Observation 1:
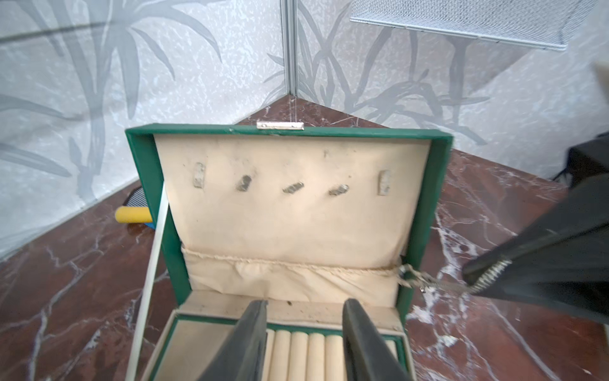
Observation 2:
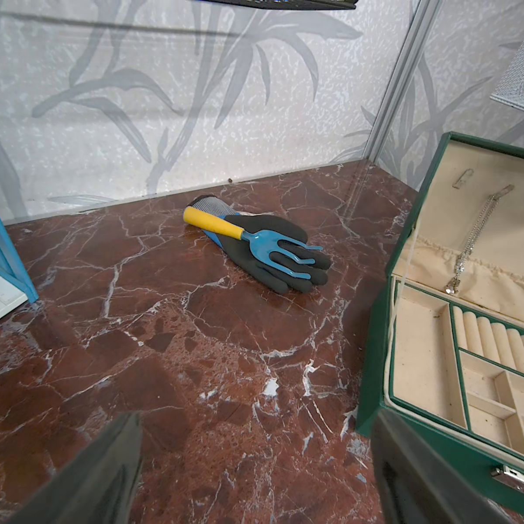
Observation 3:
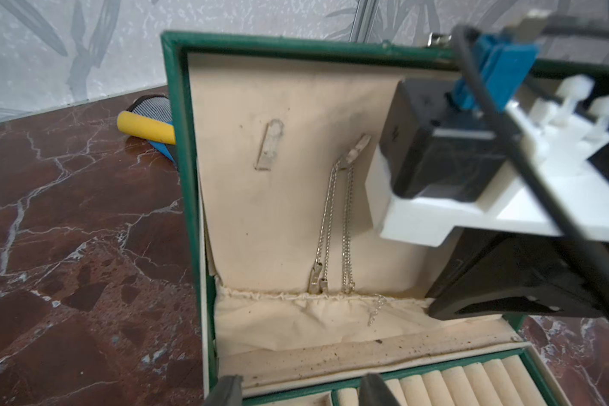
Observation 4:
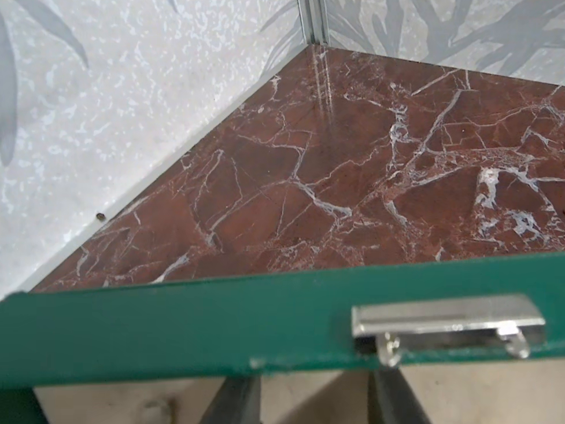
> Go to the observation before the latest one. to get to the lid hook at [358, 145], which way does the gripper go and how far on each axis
2.8 cm to the right, then 5.9 cm up, then 7.2 cm forward
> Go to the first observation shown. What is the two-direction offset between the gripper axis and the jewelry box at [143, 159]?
12.5 cm to the left, then 3.3 cm up
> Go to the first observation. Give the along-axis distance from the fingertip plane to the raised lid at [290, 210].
Around 9.9 cm
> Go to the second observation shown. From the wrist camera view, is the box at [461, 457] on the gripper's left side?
No
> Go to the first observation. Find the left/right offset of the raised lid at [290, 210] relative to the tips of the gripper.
1.2 cm to the left
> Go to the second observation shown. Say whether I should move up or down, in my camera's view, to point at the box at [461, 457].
Down
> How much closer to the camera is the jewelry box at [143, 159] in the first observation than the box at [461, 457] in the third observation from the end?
7.8 cm
